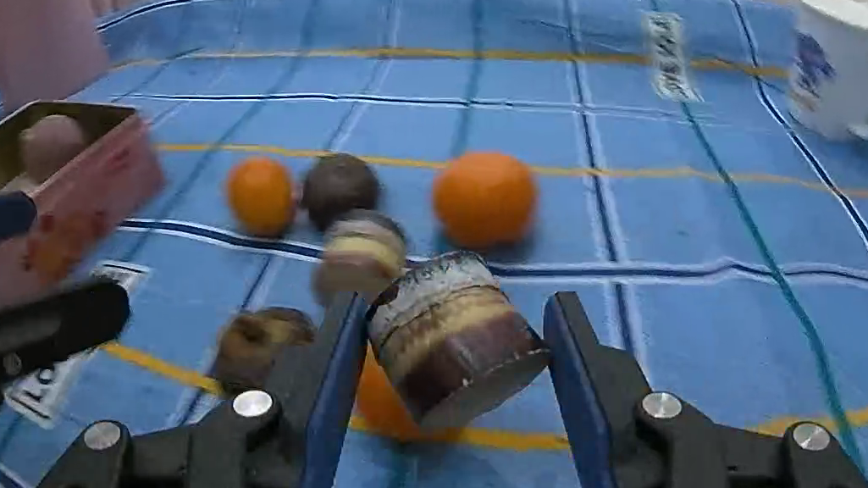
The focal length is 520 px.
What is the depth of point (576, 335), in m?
0.097
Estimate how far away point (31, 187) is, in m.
0.278
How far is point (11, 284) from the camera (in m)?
0.175
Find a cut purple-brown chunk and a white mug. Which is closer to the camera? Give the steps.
Cut purple-brown chunk: at (459, 336), depth ≈ 9.9 cm
White mug: at (840, 64), depth ≈ 27.3 cm
Compare the depths: 9.9 < 27.3
Closer to the camera: cut purple-brown chunk
